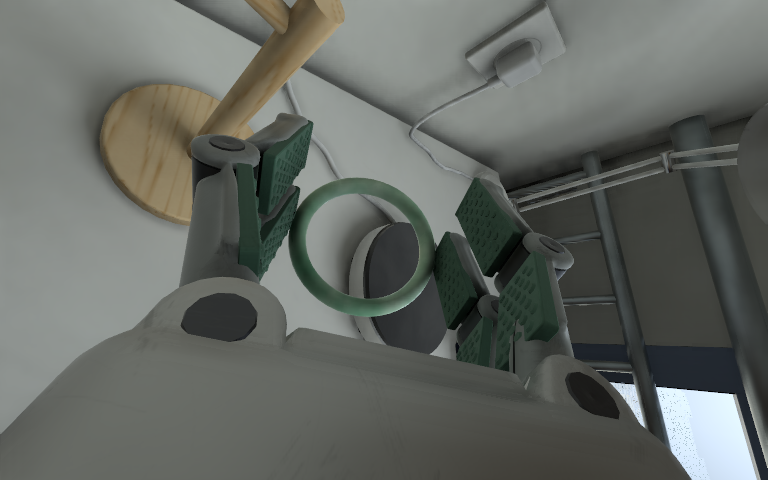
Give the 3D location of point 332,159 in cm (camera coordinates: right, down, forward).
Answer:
(-5.3, -8.3, 30.9)

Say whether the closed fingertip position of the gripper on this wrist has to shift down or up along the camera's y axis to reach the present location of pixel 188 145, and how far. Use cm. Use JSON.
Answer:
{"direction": "up", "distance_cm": 5.3}

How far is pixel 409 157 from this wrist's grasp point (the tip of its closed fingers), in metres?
0.32

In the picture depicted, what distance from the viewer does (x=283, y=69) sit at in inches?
5.18

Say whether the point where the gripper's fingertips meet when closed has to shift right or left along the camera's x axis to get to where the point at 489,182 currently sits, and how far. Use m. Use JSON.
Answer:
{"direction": "right", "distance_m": 0.047}

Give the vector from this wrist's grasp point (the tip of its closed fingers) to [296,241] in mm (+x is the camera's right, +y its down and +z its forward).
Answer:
(-37, 11, 5)

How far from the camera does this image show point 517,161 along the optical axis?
67.6 centimetres

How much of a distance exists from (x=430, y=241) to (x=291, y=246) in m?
0.07

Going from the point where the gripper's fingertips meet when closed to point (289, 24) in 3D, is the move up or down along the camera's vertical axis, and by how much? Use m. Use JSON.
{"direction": "up", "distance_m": 0.073}

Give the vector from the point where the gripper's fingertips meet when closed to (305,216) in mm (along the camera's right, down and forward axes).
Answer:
(-35, 0, 12)

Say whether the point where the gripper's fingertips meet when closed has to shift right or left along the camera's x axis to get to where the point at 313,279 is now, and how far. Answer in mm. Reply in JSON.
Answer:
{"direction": "left", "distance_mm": 28}

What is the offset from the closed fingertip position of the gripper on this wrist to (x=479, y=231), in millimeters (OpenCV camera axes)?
(39, 7, -12)

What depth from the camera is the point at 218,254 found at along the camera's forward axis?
50mm

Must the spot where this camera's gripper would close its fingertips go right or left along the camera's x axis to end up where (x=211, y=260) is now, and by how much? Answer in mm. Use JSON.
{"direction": "left", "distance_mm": 27}

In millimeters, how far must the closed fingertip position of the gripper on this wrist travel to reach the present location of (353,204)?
203

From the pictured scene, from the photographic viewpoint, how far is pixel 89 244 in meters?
0.17

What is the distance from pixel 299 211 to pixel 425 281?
0.225 feet

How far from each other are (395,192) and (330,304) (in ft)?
0.23

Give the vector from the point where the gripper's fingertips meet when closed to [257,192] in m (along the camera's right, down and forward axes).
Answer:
(-0.038, -0.004, -0.033)

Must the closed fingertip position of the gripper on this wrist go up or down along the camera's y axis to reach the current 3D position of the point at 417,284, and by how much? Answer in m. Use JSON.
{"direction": "down", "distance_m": 0.032}
